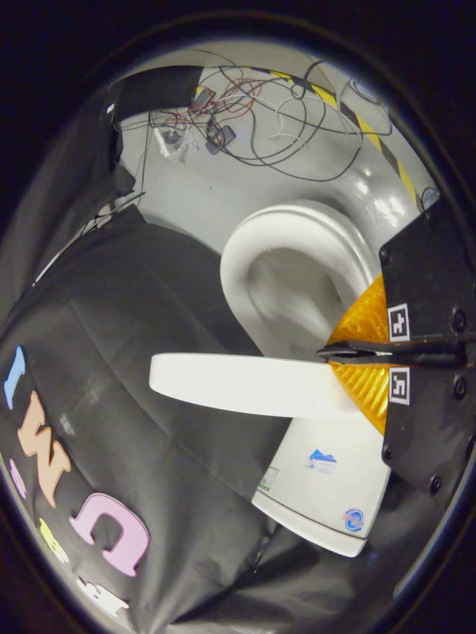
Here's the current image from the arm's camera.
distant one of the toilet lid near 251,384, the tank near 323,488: The tank
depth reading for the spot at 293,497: 0.300 m
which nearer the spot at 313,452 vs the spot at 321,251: The spot at 321,251
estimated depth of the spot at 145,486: 0.424 m
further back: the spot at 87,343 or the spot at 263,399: The spot at 87,343
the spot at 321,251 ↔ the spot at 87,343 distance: 0.742 m
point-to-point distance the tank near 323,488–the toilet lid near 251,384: 0.343 m
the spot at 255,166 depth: 0.603 m
